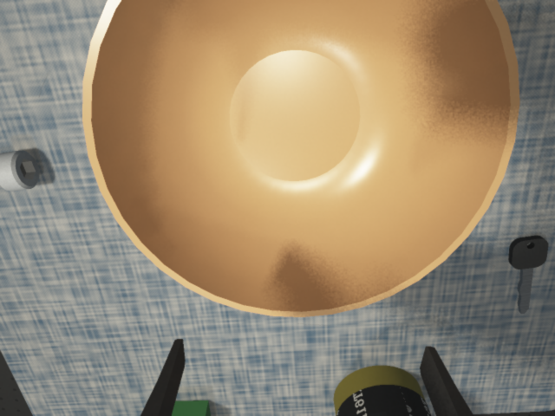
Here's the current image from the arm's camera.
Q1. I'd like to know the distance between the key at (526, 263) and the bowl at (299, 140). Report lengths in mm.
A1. approx 143 millimeters

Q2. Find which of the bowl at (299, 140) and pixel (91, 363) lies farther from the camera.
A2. My answer is pixel (91, 363).

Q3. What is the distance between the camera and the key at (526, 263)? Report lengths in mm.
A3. Looks like 213 millimeters.

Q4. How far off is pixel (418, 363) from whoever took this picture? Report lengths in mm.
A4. It's about 250 millimeters away.

